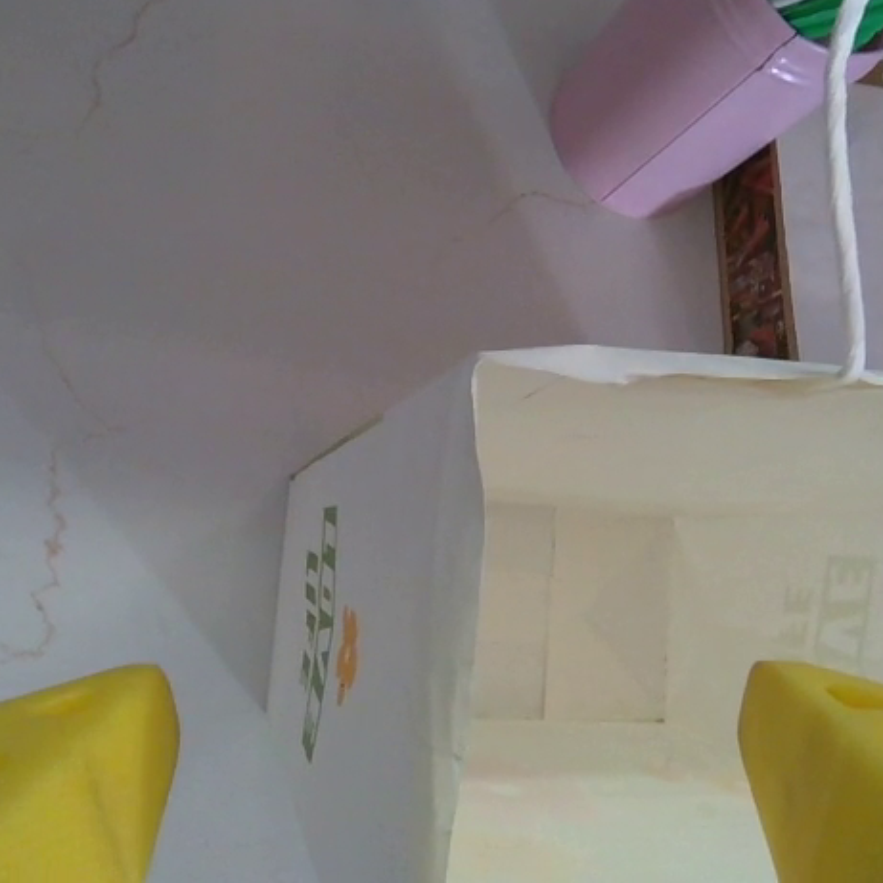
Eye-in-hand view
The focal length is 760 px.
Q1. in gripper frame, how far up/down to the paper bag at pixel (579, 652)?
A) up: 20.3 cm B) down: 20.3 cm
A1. B

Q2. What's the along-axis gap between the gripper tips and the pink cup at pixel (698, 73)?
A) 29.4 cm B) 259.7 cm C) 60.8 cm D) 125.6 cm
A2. A

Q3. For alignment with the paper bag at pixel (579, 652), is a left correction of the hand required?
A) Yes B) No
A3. B

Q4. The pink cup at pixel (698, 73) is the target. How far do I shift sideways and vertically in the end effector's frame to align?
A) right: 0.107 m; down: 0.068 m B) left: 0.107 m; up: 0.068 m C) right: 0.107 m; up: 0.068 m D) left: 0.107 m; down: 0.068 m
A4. C

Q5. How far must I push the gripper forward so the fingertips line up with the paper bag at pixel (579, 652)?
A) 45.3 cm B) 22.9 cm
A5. B

